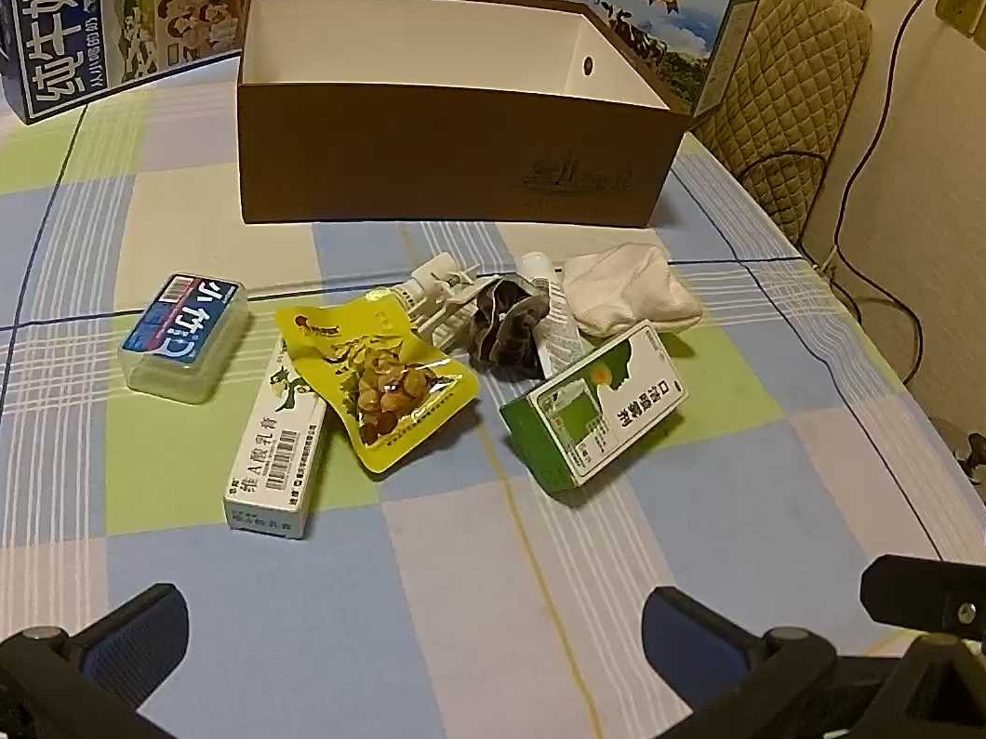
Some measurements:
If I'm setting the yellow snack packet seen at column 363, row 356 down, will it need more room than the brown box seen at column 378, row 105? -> no
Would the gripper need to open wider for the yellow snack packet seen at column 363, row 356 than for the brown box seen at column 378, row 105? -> no
